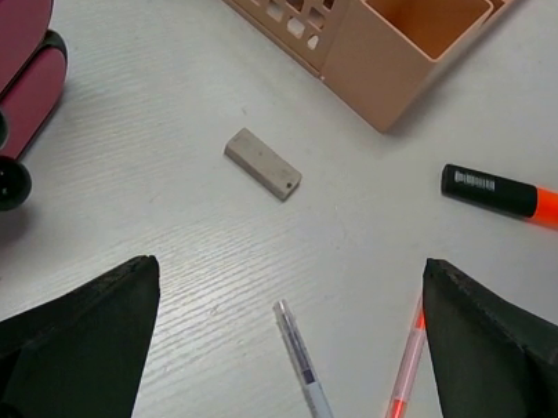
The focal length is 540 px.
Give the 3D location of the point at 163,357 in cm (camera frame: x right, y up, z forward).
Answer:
(-6.6, -8.6, 31.7)

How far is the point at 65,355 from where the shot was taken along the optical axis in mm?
97

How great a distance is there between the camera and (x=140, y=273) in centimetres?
13.6

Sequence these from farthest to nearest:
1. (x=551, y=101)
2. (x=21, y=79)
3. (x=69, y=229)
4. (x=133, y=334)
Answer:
(x=551, y=101)
(x=69, y=229)
(x=21, y=79)
(x=133, y=334)

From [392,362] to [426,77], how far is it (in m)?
0.185

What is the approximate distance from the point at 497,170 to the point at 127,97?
11.35 inches

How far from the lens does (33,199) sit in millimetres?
339

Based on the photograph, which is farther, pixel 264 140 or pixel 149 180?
pixel 264 140

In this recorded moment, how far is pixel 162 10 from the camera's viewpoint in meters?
0.417

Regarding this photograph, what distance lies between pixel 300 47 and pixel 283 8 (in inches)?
1.20

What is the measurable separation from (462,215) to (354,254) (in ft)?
0.314

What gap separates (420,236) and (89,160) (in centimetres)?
23.2

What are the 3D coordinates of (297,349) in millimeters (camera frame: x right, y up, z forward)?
(12, -87, 333)

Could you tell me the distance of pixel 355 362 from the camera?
13.37 inches

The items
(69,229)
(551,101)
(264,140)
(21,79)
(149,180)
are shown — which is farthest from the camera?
(551,101)

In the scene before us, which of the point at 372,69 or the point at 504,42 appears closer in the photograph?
the point at 372,69

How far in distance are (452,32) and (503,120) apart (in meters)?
0.096

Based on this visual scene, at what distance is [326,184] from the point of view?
0.387 meters

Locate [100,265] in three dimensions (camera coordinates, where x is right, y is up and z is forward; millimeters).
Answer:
(-107, -34, 331)

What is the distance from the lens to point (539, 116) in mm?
461

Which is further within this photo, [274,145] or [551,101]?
[551,101]

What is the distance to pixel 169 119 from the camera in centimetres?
38.1

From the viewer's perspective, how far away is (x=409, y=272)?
1.224ft
